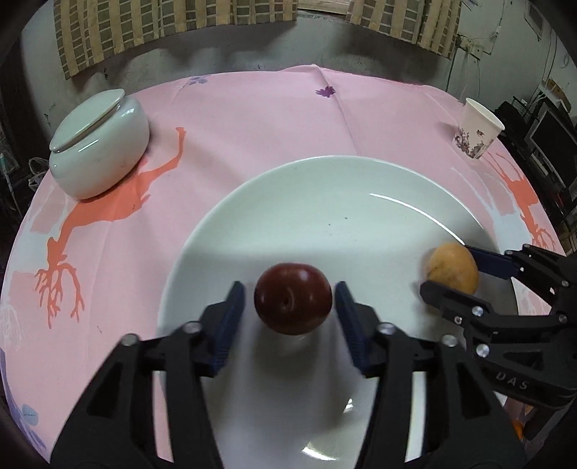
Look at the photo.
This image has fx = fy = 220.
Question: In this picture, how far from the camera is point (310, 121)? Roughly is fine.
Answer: I'd say 23 cm.

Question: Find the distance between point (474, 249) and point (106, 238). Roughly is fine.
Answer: That's roughly 31 cm.

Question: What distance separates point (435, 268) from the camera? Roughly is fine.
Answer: 12 cm, roughly.

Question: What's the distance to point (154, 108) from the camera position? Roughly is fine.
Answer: The depth is 25 cm.

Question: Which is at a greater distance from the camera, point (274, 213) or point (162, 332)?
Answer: Point (274, 213) is farther.

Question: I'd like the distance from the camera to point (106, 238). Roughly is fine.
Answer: Point (106, 238) sits about 15 cm away.

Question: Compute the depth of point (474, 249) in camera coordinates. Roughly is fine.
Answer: That's 13 cm.

